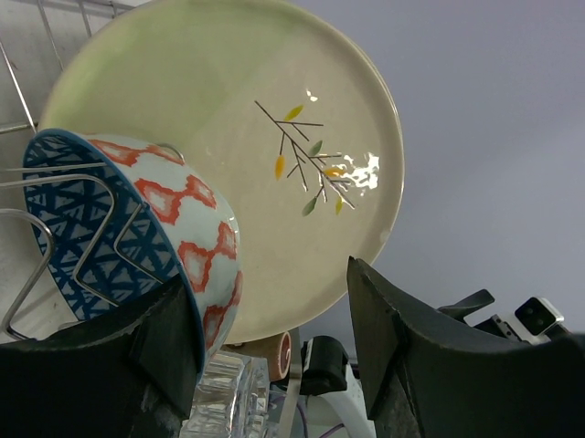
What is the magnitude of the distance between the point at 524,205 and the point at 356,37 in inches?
18.38

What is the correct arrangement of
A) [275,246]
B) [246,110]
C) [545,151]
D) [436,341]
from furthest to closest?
[545,151], [275,246], [246,110], [436,341]

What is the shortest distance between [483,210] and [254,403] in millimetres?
659

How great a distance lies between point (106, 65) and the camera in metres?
0.168

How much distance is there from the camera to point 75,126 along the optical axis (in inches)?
6.86

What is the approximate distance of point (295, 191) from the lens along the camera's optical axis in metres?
0.222

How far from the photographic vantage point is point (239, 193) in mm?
213

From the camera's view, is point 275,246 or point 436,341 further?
point 275,246

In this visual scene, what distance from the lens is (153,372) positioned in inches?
3.16

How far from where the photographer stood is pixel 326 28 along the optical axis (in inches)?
7.30

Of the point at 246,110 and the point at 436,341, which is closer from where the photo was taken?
the point at 436,341

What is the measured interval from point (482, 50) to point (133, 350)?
748mm

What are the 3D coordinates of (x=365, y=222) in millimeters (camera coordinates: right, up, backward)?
(46, 0, -244)

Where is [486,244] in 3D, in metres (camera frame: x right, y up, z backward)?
(0.400, -0.047, -0.753)

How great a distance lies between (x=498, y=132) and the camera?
2.209 feet

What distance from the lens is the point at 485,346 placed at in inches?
2.38

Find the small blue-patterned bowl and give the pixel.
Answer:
(137, 228)

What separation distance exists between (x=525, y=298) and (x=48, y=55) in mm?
907
